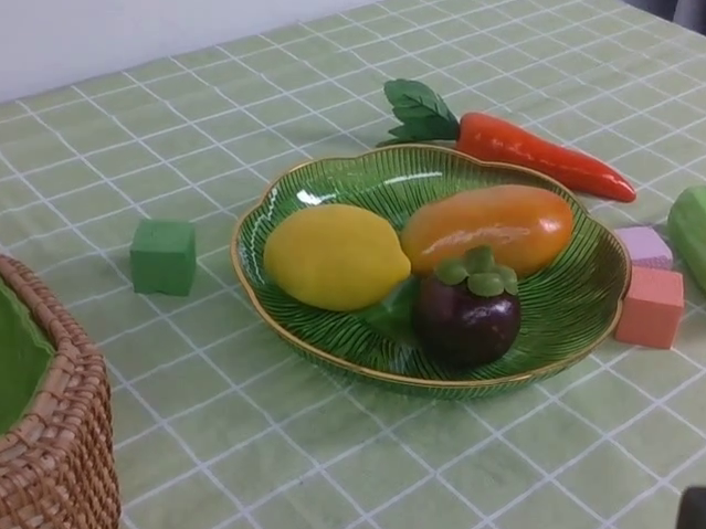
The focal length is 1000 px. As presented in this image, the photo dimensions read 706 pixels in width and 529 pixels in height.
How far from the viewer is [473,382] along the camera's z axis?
0.535 metres

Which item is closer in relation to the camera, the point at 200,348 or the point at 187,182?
the point at 200,348

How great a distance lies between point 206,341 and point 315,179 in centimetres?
14.0

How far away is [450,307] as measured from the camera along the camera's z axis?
55.3 centimetres

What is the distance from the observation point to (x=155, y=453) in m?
0.535

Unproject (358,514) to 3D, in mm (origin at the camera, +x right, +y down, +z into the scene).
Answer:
(3, 130, 514)

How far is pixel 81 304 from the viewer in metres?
0.634

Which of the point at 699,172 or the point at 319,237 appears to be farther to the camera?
the point at 699,172

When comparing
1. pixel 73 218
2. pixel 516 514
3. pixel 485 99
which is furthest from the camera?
pixel 485 99

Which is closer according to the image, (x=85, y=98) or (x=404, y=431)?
(x=404, y=431)

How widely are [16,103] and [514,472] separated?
53.9 centimetres

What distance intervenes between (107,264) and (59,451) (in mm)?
321

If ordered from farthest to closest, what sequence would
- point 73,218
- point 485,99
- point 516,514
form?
point 485,99, point 73,218, point 516,514

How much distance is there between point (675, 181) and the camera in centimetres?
82.1

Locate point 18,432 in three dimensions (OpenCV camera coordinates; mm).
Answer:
(-121, 61, 362)

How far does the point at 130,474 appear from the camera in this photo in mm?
522

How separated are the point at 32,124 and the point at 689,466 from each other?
0.569 m

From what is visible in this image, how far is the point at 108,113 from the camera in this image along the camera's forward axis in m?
0.854

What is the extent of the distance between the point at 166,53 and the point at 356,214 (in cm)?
39.8

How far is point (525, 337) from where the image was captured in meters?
0.606

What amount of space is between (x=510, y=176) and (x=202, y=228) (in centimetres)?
22.1

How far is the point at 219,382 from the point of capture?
0.587 meters

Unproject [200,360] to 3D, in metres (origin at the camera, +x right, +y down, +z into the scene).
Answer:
(-0.092, 0.058, 0.602)
